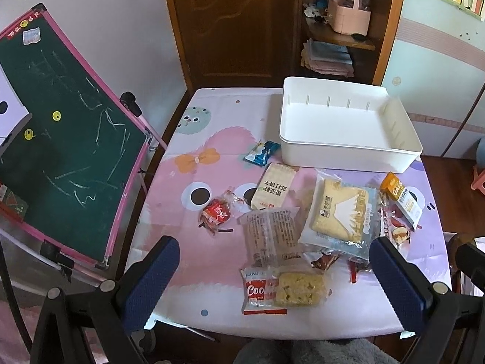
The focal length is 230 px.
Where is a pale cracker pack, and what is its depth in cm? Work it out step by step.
Pixel: (274, 187)
Edges: (258, 182), (286, 194)
Apparent size = sqrt((286 - 258)^2 + (194 - 182)^2) = 30 px
Actual size: about 6.0 cm
Depth = focal length * actual size / apparent size = 230 * 6.0 / 30 = 46.0 cm
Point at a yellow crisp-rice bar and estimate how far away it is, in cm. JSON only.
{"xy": [301, 290], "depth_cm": 30.9}
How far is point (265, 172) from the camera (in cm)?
48.0
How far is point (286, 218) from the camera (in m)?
0.369
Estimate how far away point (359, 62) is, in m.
1.058
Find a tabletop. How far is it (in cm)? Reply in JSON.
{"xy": [347, 315], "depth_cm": 30.6}
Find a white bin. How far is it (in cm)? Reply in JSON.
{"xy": [347, 155], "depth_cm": 43.1}
